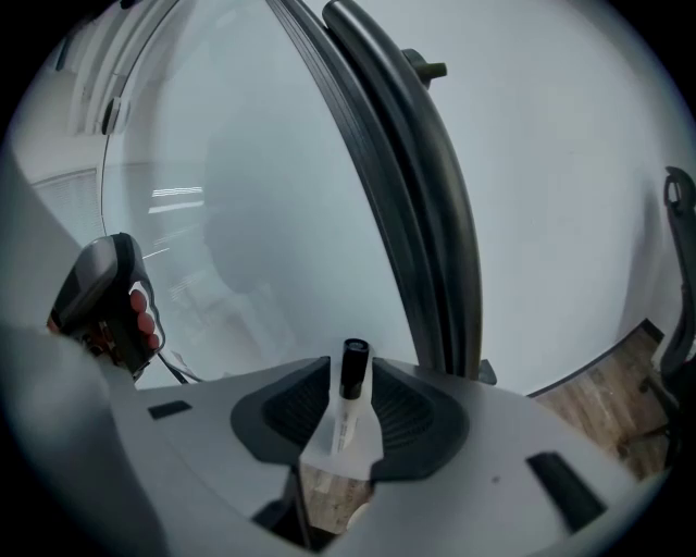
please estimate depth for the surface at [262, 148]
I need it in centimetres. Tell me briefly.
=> 8.7cm or so.
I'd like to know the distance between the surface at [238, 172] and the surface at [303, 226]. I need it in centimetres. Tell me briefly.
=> About 6.6cm, straight-line.
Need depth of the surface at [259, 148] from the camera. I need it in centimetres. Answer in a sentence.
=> It's about 8.6cm away.
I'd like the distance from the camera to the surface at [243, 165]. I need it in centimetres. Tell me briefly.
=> 9.2cm or so.
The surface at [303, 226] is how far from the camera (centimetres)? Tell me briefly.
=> 10.7cm from the camera.
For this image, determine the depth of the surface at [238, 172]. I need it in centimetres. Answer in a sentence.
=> The camera is 9.4cm from the surface at [238, 172].
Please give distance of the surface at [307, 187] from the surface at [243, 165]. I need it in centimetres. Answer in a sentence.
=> My estimate is 5.4cm.
